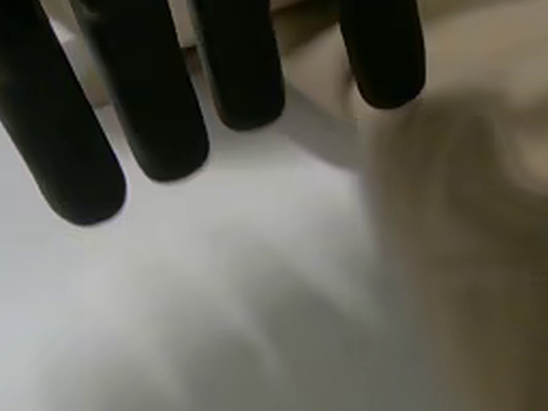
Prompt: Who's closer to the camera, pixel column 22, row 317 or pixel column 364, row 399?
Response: Pixel column 364, row 399

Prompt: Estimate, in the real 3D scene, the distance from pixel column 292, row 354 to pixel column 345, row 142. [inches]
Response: Around 3.8in

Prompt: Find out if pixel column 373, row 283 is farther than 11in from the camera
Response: No

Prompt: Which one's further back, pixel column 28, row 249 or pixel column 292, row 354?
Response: Pixel column 28, row 249

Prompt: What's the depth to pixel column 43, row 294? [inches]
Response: Around 10.1in

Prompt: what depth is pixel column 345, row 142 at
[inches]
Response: Around 10.5in

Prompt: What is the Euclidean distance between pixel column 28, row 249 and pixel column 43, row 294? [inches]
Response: Around 1.5in

